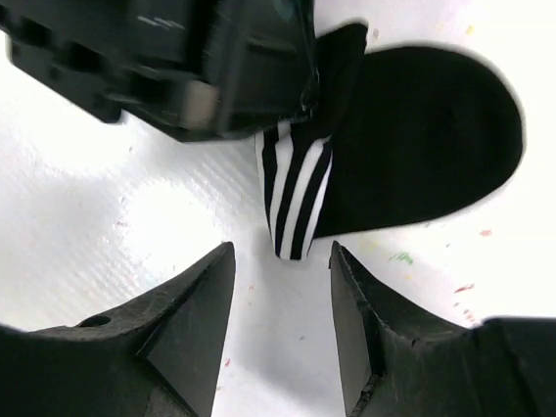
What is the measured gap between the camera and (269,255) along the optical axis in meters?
0.18

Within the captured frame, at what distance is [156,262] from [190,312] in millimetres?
96

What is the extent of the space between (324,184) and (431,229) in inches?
2.13

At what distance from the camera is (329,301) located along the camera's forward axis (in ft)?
0.58

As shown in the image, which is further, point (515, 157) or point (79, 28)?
point (515, 157)

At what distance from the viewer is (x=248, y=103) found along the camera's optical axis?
4.17 inches

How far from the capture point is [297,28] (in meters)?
0.12

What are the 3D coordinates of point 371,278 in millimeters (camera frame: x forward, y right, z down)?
(106, 26, 19)

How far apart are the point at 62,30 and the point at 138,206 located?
4.31 inches

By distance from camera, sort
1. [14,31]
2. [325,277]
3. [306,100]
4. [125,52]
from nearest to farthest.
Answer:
[125,52], [14,31], [306,100], [325,277]

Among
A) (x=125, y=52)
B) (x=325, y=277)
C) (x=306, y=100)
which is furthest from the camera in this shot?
(x=325, y=277)

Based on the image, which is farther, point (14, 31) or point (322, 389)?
point (322, 389)

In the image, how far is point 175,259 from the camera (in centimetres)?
17.9

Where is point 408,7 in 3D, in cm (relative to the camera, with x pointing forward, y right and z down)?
(17.1, 5.9, -9.1)

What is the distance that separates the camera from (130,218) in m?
0.18

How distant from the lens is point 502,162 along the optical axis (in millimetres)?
168

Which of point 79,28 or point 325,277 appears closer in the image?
point 79,28

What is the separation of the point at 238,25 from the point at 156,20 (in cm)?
1.8

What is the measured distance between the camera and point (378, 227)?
0.17m

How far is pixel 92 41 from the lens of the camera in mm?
73

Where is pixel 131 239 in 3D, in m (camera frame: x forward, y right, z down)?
(0.180, -0.067, 0.014)

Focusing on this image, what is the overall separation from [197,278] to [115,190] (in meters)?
0.10

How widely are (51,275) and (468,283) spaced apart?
7.61 inches
